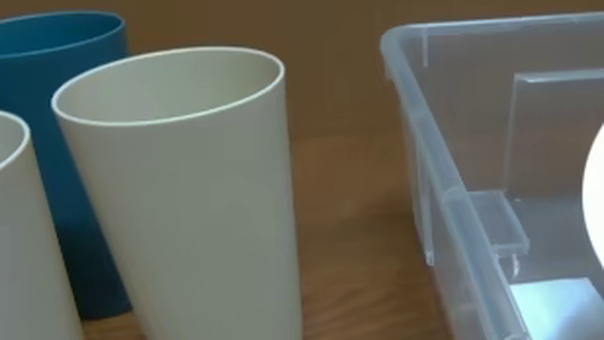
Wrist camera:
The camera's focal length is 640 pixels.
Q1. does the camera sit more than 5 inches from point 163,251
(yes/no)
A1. yes

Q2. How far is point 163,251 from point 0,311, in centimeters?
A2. 6.1

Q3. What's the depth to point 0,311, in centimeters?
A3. 21.1

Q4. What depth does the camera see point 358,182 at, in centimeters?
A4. 52.9

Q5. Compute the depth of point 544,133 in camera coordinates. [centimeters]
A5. 44.1

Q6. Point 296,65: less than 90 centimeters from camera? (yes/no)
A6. yes

